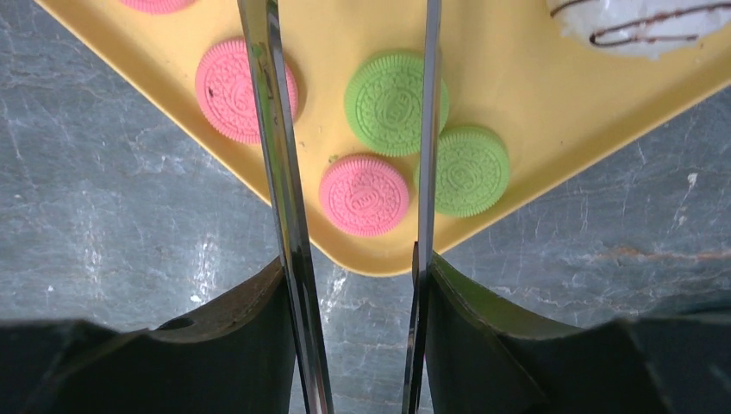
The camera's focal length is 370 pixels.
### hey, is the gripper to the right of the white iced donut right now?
No

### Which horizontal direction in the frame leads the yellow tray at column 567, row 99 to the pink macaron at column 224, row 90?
Left

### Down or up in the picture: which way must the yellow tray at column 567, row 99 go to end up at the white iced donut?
Up

